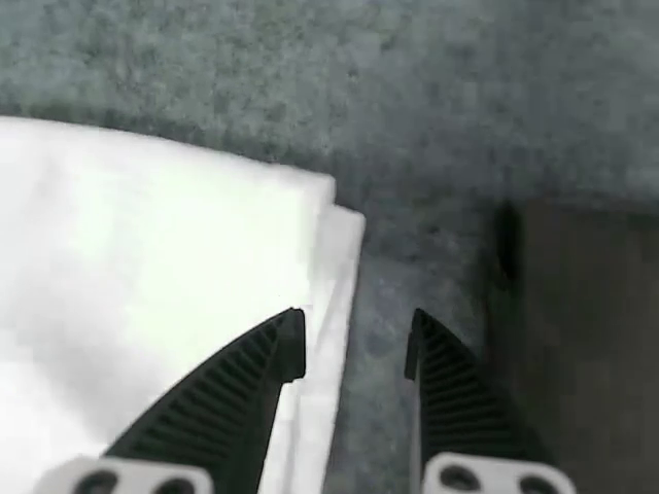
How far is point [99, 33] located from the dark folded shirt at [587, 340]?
~18.7 cm
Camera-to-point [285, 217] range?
~15.6 cm
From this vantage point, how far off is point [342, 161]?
~15.9 cm
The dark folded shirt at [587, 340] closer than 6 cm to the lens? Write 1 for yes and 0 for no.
0
